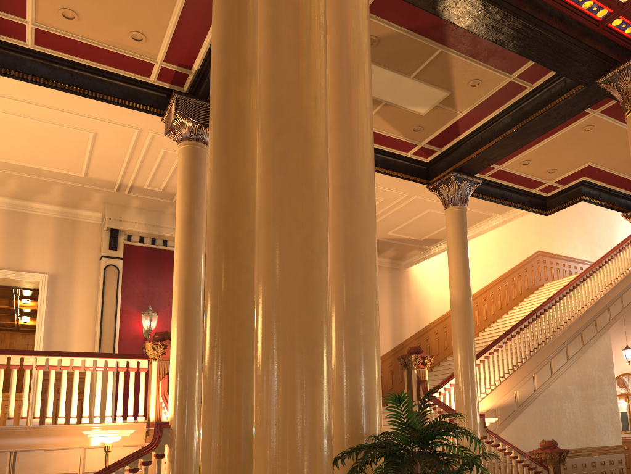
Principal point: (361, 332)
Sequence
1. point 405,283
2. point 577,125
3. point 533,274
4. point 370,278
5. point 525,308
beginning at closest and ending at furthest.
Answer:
1. point 370,278
2. point 577,125
3. point 405,283
4. point 525,308
5. point 533,274

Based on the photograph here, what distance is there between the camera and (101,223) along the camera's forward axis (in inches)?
420

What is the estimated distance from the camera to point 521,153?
342 inches

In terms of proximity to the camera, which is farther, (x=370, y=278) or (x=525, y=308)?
(x=525, y=308)

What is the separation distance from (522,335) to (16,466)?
8.80 m

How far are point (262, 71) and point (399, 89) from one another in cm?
482

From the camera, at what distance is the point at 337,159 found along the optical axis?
368cm

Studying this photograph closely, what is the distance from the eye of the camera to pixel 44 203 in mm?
10105

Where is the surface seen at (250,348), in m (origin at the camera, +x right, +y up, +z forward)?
(-0.61, -0.09, 3.04)

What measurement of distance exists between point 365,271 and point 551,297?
29.8ft

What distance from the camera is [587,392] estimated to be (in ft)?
38.7

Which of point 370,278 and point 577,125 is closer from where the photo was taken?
point 370,278

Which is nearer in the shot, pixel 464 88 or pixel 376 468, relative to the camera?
pixel 376 468

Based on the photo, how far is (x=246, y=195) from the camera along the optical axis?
125 inches

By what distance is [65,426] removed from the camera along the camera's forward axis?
641cm

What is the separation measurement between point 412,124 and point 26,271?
7.42 m

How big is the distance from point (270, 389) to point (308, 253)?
24.1 inches

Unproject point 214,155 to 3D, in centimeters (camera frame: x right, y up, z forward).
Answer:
(-88, 107, 324)

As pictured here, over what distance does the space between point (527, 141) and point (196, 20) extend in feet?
15.3

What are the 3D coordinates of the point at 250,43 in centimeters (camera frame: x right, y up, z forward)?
(-70, 181, 336)

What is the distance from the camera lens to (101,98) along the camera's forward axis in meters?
6.43

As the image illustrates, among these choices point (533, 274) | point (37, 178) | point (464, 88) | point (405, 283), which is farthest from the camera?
point (533, 274)

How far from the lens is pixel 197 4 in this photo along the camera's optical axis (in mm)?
5420
